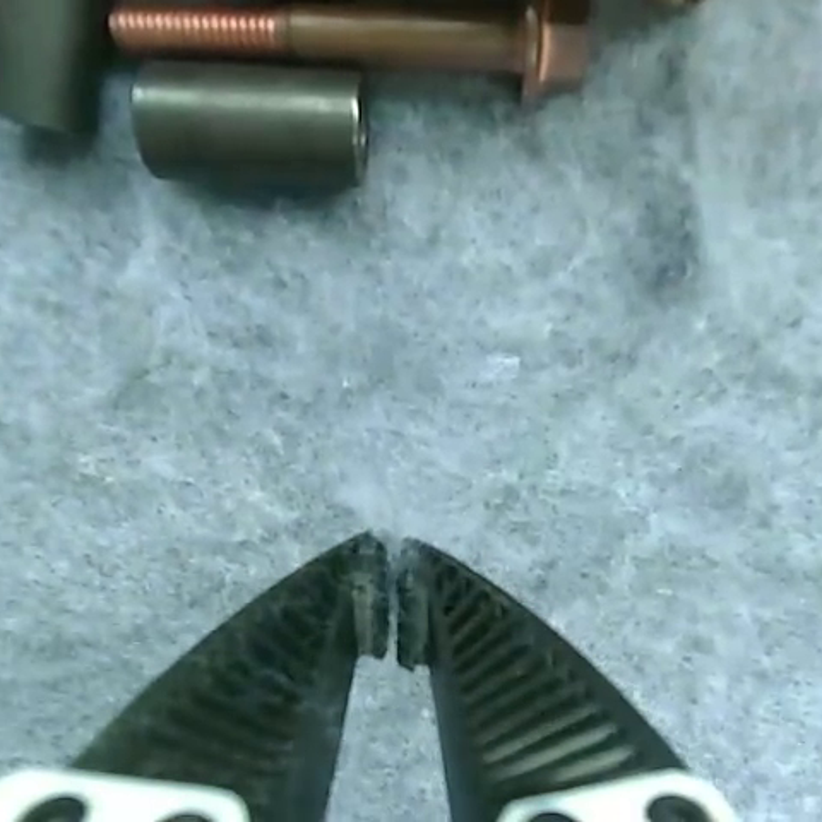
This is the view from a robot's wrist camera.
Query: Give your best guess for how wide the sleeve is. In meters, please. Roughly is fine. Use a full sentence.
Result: To grasp the sleeve, the gripper must open about 0.02 m.
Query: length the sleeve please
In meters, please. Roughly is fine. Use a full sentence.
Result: In the real world, the longest dimension of the sleeve is about 0.04 m.
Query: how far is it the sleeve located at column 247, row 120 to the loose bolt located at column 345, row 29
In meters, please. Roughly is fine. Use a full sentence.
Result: The distance of the sleeve from the loose bolt is about 0.02 m.
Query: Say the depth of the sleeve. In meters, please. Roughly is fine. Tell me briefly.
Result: The sleeve appears at a camera distance of 0.12 m.
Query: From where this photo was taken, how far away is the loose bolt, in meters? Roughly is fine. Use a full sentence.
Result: The estimated depth of the loose bolt from the camera is 0.12 m.
